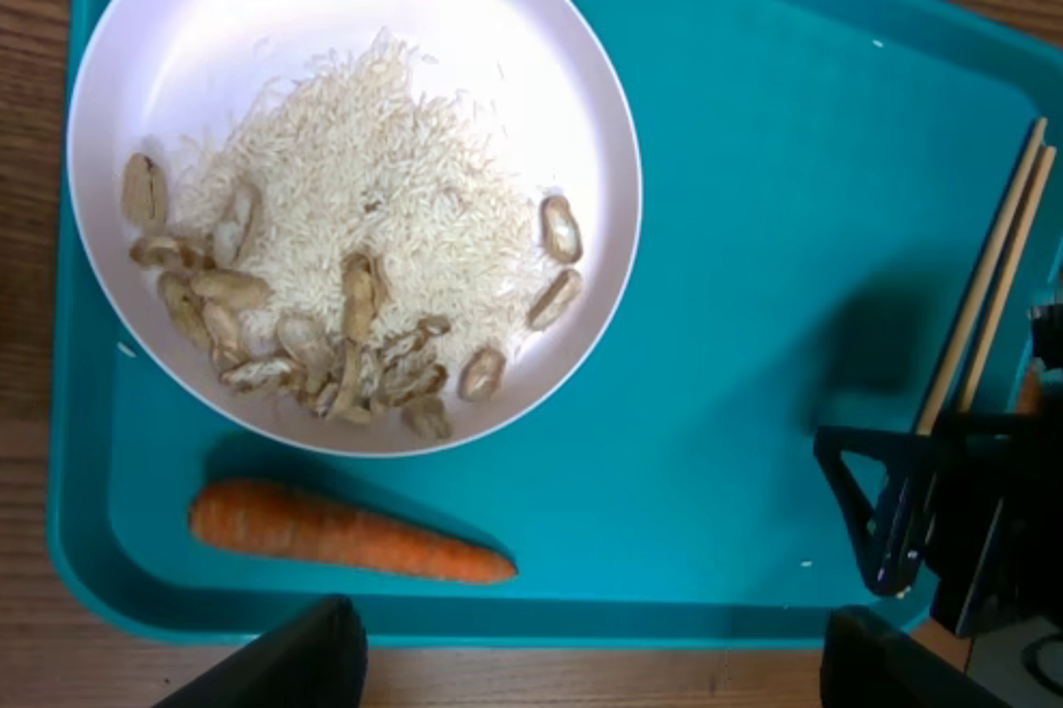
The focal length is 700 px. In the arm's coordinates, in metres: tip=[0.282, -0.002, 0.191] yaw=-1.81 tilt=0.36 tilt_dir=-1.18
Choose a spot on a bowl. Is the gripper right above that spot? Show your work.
Bowl: at (186, 52)
Spot straight below the gripper: (452, 356)
Error right in the image ≈ -0.081 m
Error up in the image ≈ 0.104 m
Image right, in the arm's axes = (cos(yaw), sin(yaw)) = (cos(-1.81), sin(-1.81)) = (-0.237, -0.972)
Image up, in the arm's axes = (-sin(yaw), cos(yaw)) = (0.972, -0.237)
Move = error right * image right + error up * image up = -0.081 * (-0.237, -0.972) + 0.104 * (0.972, -0.237) = (0.120, 0.054) m
Goal = tip + move = (0.282, -0.002) + (0.120, 0.054) = (0.402, 0.052) m
Length of the move = sqrt(0.120^2 + 0.054^2) = 0.132 m
Lined up (within 0.02 m)? 0.132 >= 0.02, so no
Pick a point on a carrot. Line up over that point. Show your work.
Carrot: at (261, 519)
Spot straight below the gripper: (452, 356)
Error right in the image ≈ -0.072 m
Error up in the image ≈ -0.052 m
Image right, in the arm's axes = (cos(yaw), sin(yaw)) = (cos(-1.81), sin(-1.81)) = (-0.237, -0.972)
Image up, in the arm's axes = (-sin(yaw), cos(yaw)) = (0.972, -0.237)
Move = error right * image right + error up * image up = -0.072 * (-0.237, -0.972) + (-0.052) * (0.972, -0.237) = (-0.033, 0.082) m
Goal = tip + move = (0.282, -0.002) + (-0.033, 0.082) = (0.249, 0.080) m
Length of the move = sqrt((-0.033)^2 + 0.082^2) = 0.088 m
Lined up already (within 0.02 m)? 0.088 >= 0.02, so no
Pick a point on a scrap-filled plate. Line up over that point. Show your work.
Scrap-filled plate: at (401, 112)
Spot straight below the gripper: (452, 356)
Error right in the image ≈ -0.015 m
Error up in the image ≈ 0.088 m
Image right, in the arm's axes = (cos(yaw), sin(yaw)) = (cos(-1.81), sin(-1.81)) = (-0.237, -0.972)
Image up, in the arm's axes = (-sin(yaw), cos(yaw)) = (0.972, -0.237)
Move = error right * image right + error up * image up = -0.015 * (-0.237, -0.972) + 0.088 * (0.972, -0.237) = (0.089, -0.006) m
Goal = tip + move = (0.282, -0.002) + (0.089, -0.006) = (0.371, -0.008) m
Length of the move = sqrt(0.089^2 + (-0.006)^2) = 0.089 m
Lined up already (within 0.02 m)? 0.089 >= 0.02, so no
